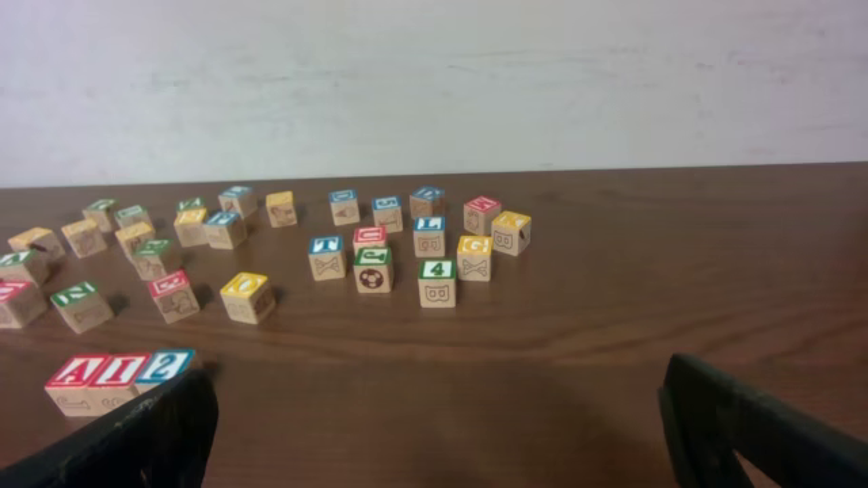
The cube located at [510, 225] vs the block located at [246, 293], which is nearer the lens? The block, I think.
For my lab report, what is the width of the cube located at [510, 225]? 39 mm
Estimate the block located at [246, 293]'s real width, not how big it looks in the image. About 39 mm.
